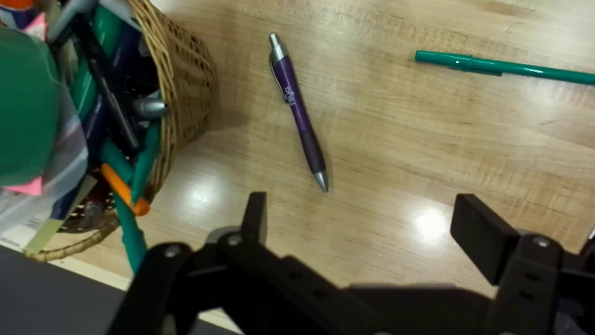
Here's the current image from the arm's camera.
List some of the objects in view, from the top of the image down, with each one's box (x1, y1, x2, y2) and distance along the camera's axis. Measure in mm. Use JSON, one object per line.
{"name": "wicker basket", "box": [28, 0, 218, 261], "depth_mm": 230}
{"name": "pink paper", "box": [23, 13, 48, 41], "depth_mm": 182}
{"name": "black pen", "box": [70, 14, 142, 153], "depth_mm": 180}
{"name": "purple pen", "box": [269, 33, 328, 192], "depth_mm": 273}
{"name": "green pen", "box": [415, 50, 595, 85], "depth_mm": 253}
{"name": "clear plastic bag", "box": [0, 85, 88, 235], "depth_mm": 171}
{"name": "green pen", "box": [131, 119, 161, 204], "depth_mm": 172}
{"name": "orange pen", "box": [101, 163, 150, 216], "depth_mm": 180}
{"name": "pink paper", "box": [3, 176, 42, 195], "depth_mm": 172}

